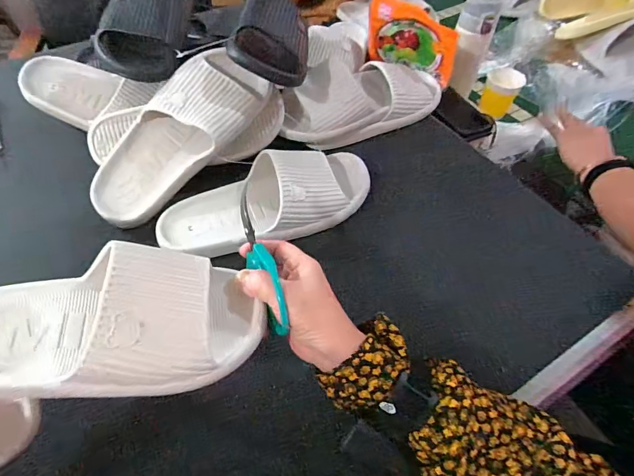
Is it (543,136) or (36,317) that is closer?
(36,317)

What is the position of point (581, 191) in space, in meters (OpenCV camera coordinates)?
(0.445, -0.079, 0.683)

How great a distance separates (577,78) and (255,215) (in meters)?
0.99

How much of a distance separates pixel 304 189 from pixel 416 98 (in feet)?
0.94

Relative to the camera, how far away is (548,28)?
1.15m

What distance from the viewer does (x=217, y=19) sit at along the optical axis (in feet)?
2.16

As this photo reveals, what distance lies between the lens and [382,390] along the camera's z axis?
316 mm

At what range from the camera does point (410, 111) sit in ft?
2.04

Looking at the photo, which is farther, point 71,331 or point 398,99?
point 398,99

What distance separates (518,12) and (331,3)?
57.6 centimetres

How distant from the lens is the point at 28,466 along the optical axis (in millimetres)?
315

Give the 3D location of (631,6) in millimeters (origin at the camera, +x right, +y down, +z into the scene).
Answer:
(745, -550, 970)

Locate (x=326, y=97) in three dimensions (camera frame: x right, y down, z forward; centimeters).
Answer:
(1.3, -20.6, 56.4)

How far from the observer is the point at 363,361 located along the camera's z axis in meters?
0.32

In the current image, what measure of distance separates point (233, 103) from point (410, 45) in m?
0.40

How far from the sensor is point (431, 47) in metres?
0.68

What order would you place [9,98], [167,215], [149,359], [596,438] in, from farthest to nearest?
1. [596,438]
2. [9,98]
3. [167,215]
4. [149,359]

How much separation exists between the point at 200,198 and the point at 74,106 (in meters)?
0.26

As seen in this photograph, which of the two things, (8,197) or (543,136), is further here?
(543,136)

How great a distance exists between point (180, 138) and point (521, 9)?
1.24m

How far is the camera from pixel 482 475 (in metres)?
0.30

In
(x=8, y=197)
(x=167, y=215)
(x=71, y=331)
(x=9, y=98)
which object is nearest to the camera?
(x=71, y=331)

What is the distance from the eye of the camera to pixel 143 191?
485 millimetres
